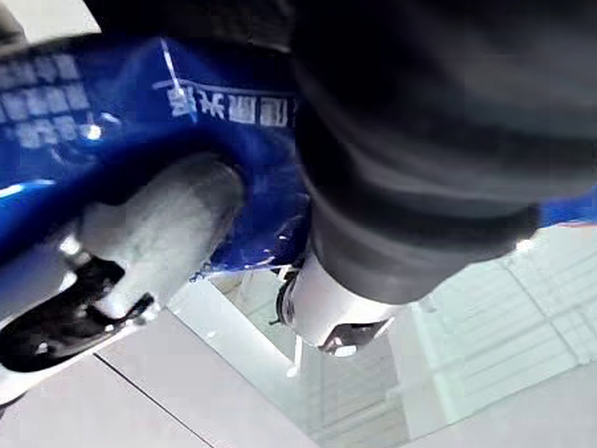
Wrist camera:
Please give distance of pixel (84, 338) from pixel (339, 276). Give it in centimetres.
approx 4.9 cm
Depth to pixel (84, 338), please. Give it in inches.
I'd estimate 2.6 in.
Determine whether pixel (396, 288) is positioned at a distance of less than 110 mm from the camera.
yes
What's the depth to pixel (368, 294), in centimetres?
Pixel (368, 294) sits about 8.6 cm away.
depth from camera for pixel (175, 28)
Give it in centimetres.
7.4 cm from the camera.
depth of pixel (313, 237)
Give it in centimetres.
About 8.9 cm from the camera.
